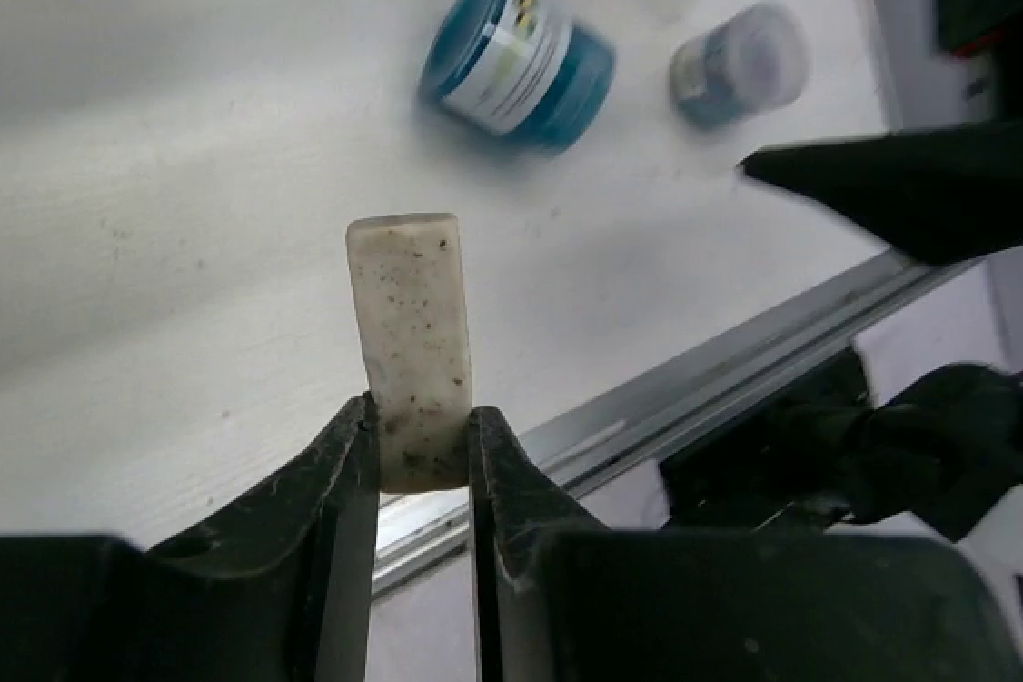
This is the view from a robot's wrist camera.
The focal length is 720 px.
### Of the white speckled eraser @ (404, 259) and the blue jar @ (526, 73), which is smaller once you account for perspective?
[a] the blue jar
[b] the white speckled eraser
[b] the white speckled eraser

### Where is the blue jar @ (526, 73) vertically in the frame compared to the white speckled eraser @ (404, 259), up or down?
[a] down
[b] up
[b] up

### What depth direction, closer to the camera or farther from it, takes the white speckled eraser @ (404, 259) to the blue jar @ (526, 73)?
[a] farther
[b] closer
[a] farther

